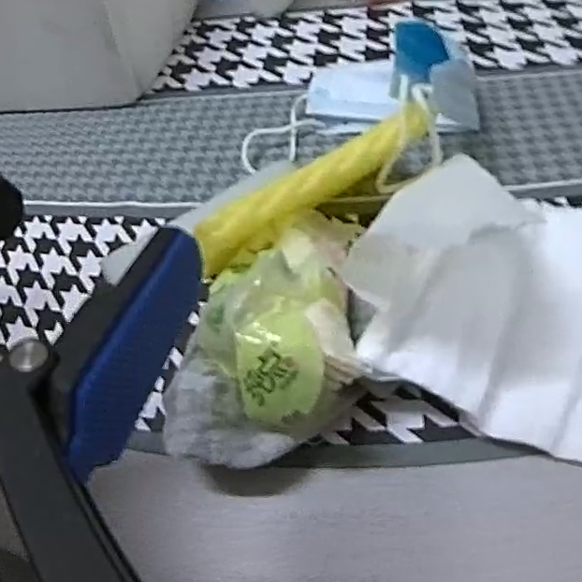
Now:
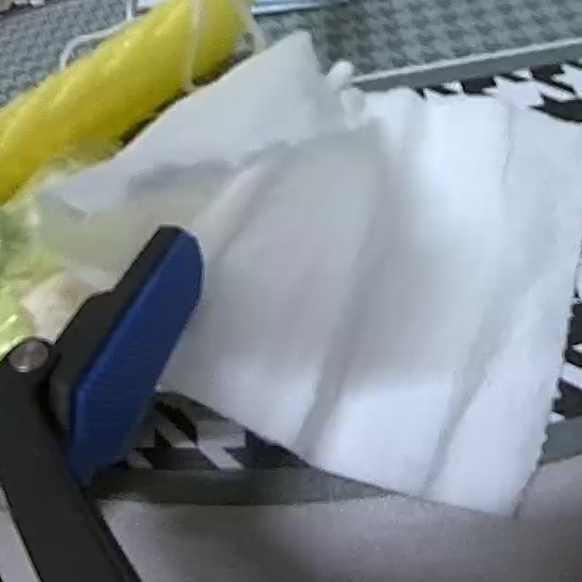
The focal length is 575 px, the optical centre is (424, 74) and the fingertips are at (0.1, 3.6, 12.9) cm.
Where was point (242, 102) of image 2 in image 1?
[438, 200]
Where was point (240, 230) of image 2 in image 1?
[432, 282]
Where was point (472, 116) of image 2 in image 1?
[577, 220]
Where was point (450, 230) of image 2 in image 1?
[564, 292]
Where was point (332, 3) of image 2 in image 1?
[467, 130]
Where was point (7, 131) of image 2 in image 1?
[271, 202]
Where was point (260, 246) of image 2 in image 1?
[446, 294]
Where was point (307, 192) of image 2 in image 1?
[474, 261]
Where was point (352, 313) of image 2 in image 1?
[505, 339]
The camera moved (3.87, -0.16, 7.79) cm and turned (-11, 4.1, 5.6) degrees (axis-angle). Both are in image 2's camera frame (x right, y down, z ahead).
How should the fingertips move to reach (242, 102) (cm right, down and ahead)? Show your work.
Match in image 1: (438, 200)
Lens distortion: small
Corrected for the turn = (438, 200) rotated by (11, -4.1, -5.6) degrees = (404, 88)
Shift in x = 404 - 242 = 162 px
Pixels from centre = 404 - 424 = -20 px
Depth = (focal length × move right - pixels from centre × move ahead) / shift = (575 × 3.87 - (-20) × 7.79) / 162 = (2225.25 - (-155.8)) / 162 = 2381.05 / 162 = 14.7 cm
Right of the camera = (x - centre x) × depth / focal length = (242 - 424) × 14.7 / 575 = -4.7 cm
Down from the camera = (y - centre y) × depth / focal length = (102 - 74) × 14.7 / 575 = 0.7 cm
Offset = (right, down, depth) - fingertips = (-4.7, 0.7, 14.7) - (0.1, 3.6, 12.9) = (-4.8, -2.9, 1.8) cm
Between the fingers? no
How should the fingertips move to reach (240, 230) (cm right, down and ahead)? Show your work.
Match in image 1: (432, 282)
Lens distortion: too large to triangulate
Depth ≈ 12.0 cm
Right of the camera ≈ -4.1 cm
Down from the camera ≈ 3.5 cm
Offset = (right, down, depth) - fingertips = (-4.1, 3.5, 12.0) - (0.1, 3.6, 12.9) = (-4.2, -0.1, -0.9) cm
Between the fingers? maybe
